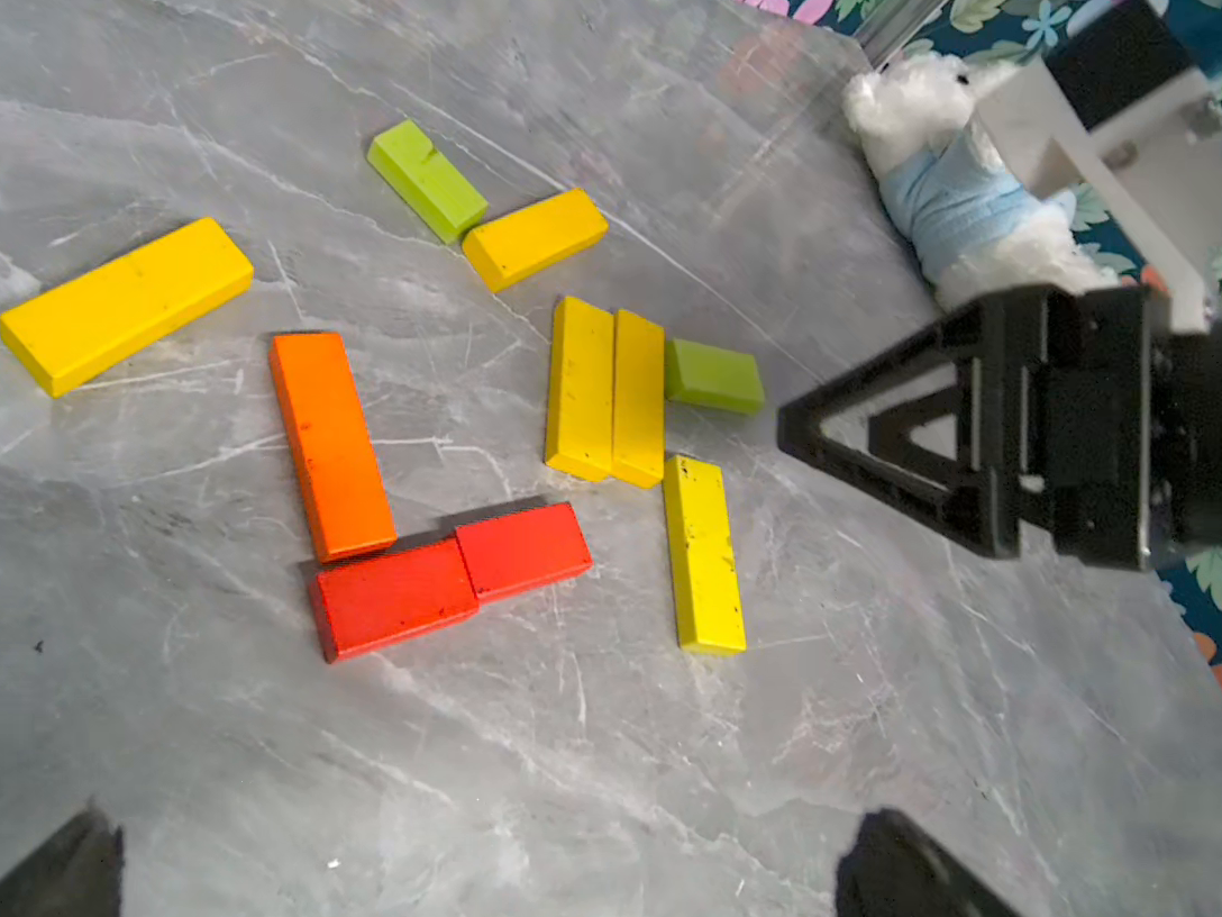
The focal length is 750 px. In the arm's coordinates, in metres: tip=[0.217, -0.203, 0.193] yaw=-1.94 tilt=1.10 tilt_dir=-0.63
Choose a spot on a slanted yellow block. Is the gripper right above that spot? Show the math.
Slanted yellow block: pixel (578, 396)
Going straight down, the gripper lands at: (238, 900)
Offset right in the image ≈ 0.123 m
Offset up in the image ≈ 0.200 m
Image right, in the arm's axes = (cos(yaw), sin(yaw)) = (cos(-1.94), sin(-1.94)) = (-0.361, -0.933)
Image up, in the arm's axes = (-sin(yaw), cos(yaw)) = (0.933, -0.361)
Move = offset right × image right + offset up × image up = 0.123 × (-0.361, -0.933) + 0.200 × (0.933, -0.361) = (0.142, -0.187) m
Goal = tip + move = (0.217, -0.203) + (0.142, -0.187) = (0.359, -0.390) m
Length of the move = √(0.142² + (-0.187)²) = 0.235 m
Lined up (within 0.02 m)? 0.235 ≥ 0.02, so no
